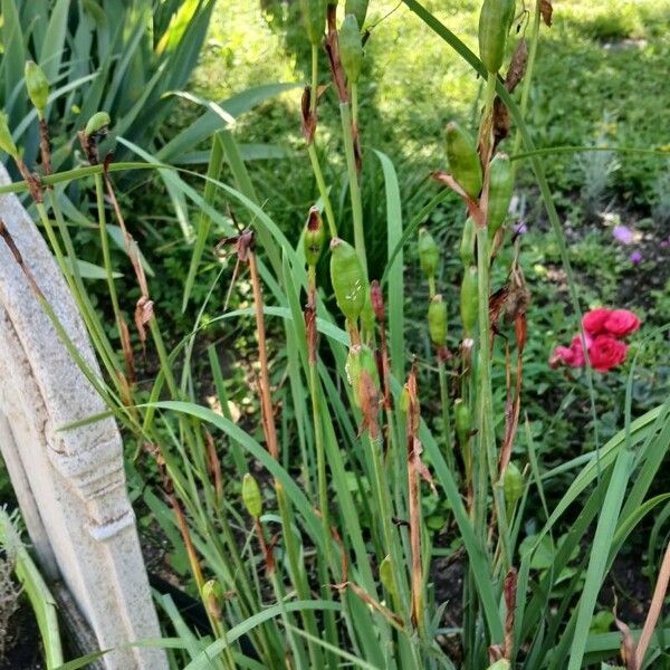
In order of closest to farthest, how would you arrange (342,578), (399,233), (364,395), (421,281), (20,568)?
(364,395), (342,578), (399,233), (20,568), (421,281)

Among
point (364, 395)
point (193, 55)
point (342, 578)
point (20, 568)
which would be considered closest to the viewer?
point (364, 395)

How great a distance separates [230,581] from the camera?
962 millimetres

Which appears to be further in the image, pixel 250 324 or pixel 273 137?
pixel 273 137

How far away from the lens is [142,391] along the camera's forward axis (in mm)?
2088

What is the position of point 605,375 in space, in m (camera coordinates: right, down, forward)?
(0.58, 0.09, 1.96)

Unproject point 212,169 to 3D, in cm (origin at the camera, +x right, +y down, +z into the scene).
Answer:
(-11, -15, 81)

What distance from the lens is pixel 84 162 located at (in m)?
2.16

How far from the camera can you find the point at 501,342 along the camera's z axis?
203cm

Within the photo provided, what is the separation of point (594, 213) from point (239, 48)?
64.4 inches

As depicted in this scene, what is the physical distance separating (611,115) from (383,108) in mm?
747

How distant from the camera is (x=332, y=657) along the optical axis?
105 cm

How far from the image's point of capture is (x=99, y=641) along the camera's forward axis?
1.17 m

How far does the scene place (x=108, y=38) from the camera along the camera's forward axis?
2.49m

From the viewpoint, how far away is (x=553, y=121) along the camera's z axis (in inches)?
118

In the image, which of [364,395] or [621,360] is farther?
[621,360]

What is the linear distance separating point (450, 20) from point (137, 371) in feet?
7.39

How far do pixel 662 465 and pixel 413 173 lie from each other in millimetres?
1004

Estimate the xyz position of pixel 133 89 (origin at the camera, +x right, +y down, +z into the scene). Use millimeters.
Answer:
(-535, -650, 2434)

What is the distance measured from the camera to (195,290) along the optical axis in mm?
2293

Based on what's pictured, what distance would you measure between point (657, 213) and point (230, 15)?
2.05m

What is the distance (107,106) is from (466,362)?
1.76m

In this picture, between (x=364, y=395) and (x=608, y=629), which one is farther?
(x=608, y=629)
